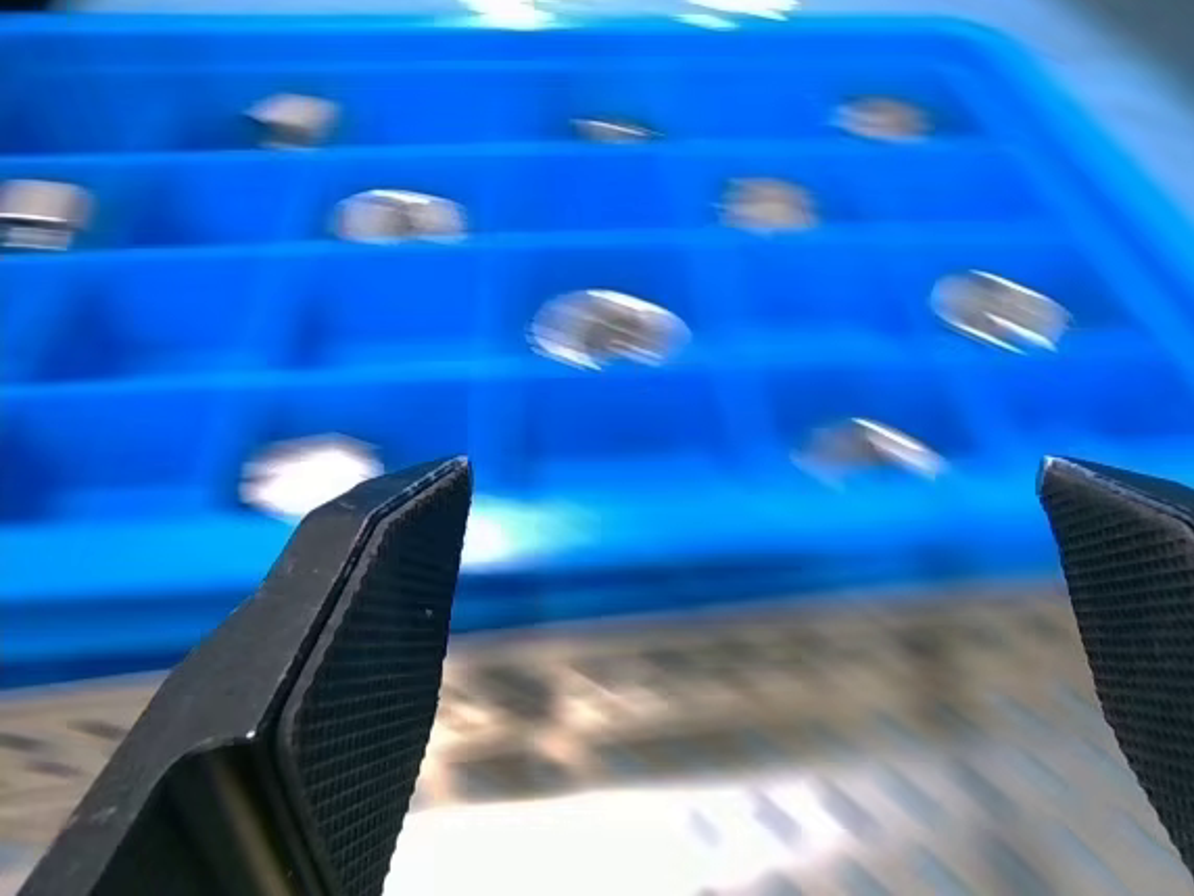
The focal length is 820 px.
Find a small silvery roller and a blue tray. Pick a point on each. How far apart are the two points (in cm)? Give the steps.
Small silvery roller: pixel (587, 331), depth ≈ 20.9 cm
Blue tray: pixel (247, 351), depth ≈ 21.2 cm
Gap in the image plane ≈ 9.0 cm
Depth gap = 21.2 − 20.9 = 0.3 cm
Straight-line distance = √(gap in the image plane² + depth gap²) = √(9.0² + 0.3²) = 9.0 cm
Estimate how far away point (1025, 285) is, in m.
0.235
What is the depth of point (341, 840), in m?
0.064
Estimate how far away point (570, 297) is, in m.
0.221
